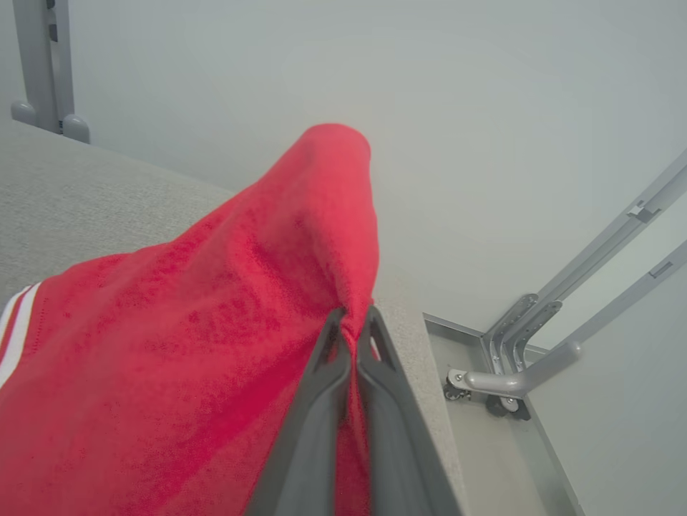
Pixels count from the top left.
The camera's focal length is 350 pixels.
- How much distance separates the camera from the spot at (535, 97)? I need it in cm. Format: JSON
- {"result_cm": 56.1}
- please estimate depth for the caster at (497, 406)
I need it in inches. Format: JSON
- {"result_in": 30.3}
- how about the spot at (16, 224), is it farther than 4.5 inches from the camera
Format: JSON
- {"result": true}
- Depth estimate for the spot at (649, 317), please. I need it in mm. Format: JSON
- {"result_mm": 563}
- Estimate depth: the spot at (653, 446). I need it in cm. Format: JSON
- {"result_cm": 49.5}
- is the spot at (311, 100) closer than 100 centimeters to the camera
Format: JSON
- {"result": true}
